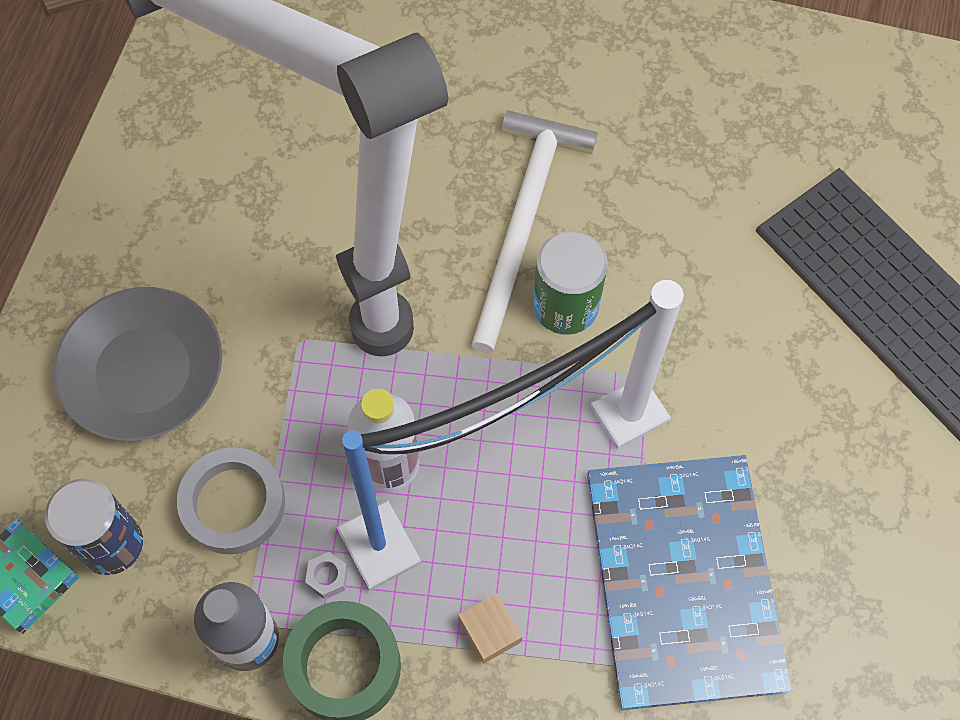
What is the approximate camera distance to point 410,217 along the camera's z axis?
1.481 meters

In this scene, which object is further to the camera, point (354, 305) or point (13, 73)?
point (13, 73)

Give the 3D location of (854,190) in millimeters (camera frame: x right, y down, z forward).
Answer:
(431, -195, 1478)

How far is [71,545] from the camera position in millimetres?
1204

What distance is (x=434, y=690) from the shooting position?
1268 mm

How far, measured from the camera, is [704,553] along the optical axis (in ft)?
4.285

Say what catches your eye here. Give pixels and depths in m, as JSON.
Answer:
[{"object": "plate", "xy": [137, 363], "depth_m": 1.402}]

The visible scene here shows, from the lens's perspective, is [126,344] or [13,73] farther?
[13,73]

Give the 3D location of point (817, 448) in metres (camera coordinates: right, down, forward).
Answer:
(0.360, 0.095, 1.371)

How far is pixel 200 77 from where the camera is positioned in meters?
1.556

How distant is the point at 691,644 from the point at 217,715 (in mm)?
1094

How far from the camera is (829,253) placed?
1.445 m

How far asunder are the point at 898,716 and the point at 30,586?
86.8 cm

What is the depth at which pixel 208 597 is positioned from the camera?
45.38 inches

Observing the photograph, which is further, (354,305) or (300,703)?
(354,305)

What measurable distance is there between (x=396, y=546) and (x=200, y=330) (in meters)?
0.328

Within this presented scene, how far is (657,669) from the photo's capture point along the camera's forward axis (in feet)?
4.132

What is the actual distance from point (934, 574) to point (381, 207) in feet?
2.302
